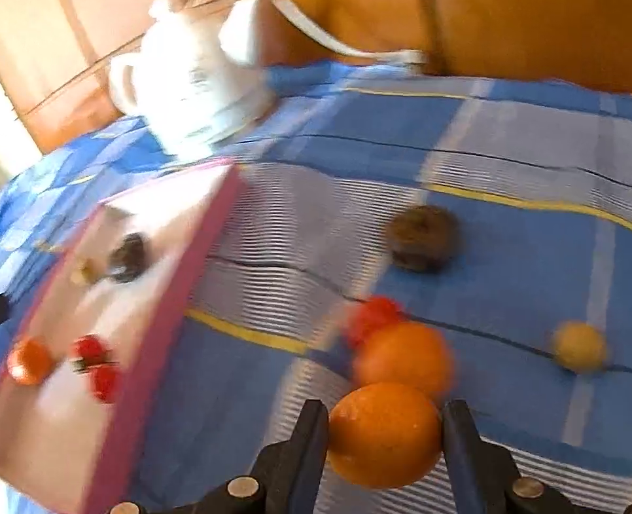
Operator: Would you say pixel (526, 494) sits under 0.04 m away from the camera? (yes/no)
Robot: no
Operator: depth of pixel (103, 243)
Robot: 39.9 cm
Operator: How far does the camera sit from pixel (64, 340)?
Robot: 30.6 cm
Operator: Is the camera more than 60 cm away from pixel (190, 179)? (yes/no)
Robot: no
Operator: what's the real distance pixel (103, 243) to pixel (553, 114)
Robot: 46.9 cm
